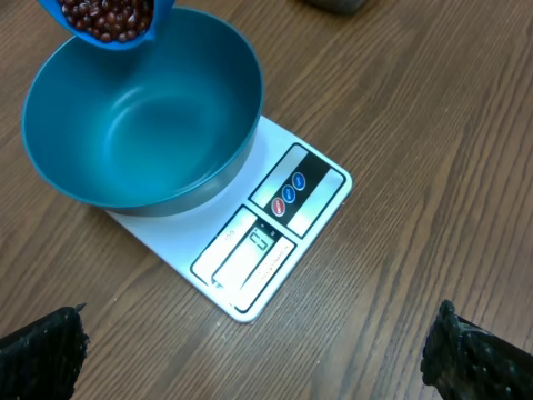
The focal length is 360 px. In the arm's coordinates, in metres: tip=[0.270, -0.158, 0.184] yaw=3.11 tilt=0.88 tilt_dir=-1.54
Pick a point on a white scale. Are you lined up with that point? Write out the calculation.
White scale: pixel (233, 243)
Going straight down, the gripper lands at: (278, 351)
Gap right in the picture ~ -0.033 m
Gap up in the picture ~ 0.078 m
Picture right, in the arm's axes = (cos(yaw), sin(yaw)) = (cos(3.11), sin(3.11)) = (-1.000, 0.032)
Picture up, in the arm's axes = (-sin(yaw), cos(yaw)) = (-0.032, -1.000)
Move = gap right * picture right + gap up * picture up = -0.033 * (-1.000, 0.032) + 0.078 * (-0.032, -1.000) = (0.031, -0.079) m
Goal = tip + move = (0.270, -0.158) + (0.031, -0.079) = (0.301, -0.237) m
Distance to move = sqrt(0.031**2 + (-0.079)**2) = 0.085 m
Lined up (within 0.02 m)? 0.085 >= 0.02, so no
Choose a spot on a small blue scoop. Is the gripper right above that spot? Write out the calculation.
Small blue scoop: pixel (147, 37)
Going straight down, the gripper lands at: (278, 351)
Gap right in the picture ~ -0.083 m
Gap up in the picture ~ 0.192 m
Picture right, in the arm's axes = (cos(yaw), sin(yaw)) = (cos(3.11), sin(3.11)) = (-1.000, 0.032)
Picture up, in the arm's axes = (-sin(yaw), cos(yaw)) = (-0.032, -1.000)
Move = gap right * picture right + gap up * picture up = -0.083 * (-1.000, 0.032) + 0.192 * (-0.032, -1.000) = (0.077, -0.195) m
Goal = tip + move = (0.270, -0.158) + (0.077, -0.195) = (0.347, -0.353) m
Distance to move = sqrt(0.077**2 + (-0.195)**2) = 0.210 m
Lined up (within 0.02 m)? 0.210 >= 0.02, so no
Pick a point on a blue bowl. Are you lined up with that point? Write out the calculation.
Blue bowl: pixel (142, 112)
Going straight down, the gripper lands at: (278, 351)
Gap right in the picture ~ -0.114 m
Gap up in the picture ~ 0.189 m
Picture right, in the arm's axes = (cos(yaw), sin(yaw)) = (cos(3.11), sin(3.11)) = (-1.000, 0.032)
Picture up, in the arm's axes = (-sin(yaw), cos(yaw)) = (-0.032, -1.000)
Move = gap right * picture right + gap up * picture up = -0.114 * (-1.000, 0.032) + 0.189 * (-0.032, -1.000) = (0.108, -0.193) m
Goal = tip + move = (0.270, -0.158) + (0.108, -0.193) = (0.378, -0.351) m
Distance to move = sqrt(0.108**2 + (-0.193)**2) = 0.221 m
Lined up (within 0.02 m)? 0.221 >= 0.02, so no
